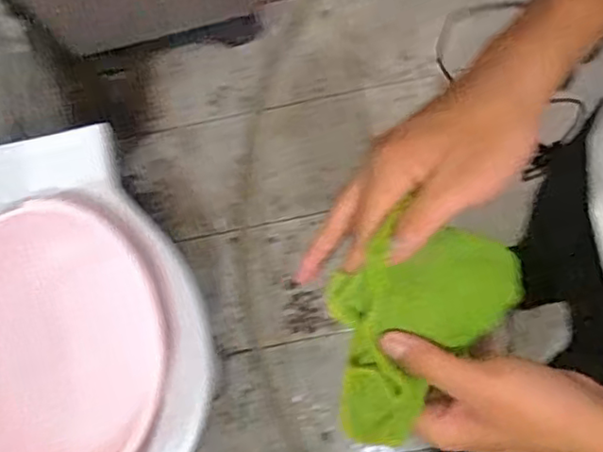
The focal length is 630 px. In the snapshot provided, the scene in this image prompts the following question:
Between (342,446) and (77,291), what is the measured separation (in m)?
0.848

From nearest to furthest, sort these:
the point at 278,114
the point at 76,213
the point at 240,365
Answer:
the point at 76,213
the point at 240,365
the point at 278,114

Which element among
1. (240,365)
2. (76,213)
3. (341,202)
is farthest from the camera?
(240,365)

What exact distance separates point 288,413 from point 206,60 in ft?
3.070

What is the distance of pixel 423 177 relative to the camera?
33.1 centimetres

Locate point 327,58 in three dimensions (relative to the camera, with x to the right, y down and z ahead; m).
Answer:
(0.071, -0.443, 1.694)

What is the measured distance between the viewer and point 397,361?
351mm

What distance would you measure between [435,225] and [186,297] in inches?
21.37

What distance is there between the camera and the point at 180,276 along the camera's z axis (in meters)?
0.807

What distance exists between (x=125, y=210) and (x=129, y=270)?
3.34 inches

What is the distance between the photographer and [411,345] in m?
0.350

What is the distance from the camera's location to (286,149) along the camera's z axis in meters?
1.622

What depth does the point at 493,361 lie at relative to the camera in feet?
1.109

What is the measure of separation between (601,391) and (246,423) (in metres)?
1.197

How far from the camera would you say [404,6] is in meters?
1.719

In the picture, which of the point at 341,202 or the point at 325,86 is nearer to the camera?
the point at 341,202

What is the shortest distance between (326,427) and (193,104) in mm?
886

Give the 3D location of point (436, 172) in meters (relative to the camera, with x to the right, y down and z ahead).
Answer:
(0.070, -0.028, 0.328)

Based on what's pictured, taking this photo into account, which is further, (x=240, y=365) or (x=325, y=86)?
(x=325, y=86)

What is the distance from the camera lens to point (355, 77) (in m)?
1.670

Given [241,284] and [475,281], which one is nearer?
[475,281]

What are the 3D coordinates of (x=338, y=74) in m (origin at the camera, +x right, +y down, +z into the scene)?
(0.098, -0.401, 1.680)

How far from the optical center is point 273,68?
1695 millimetres
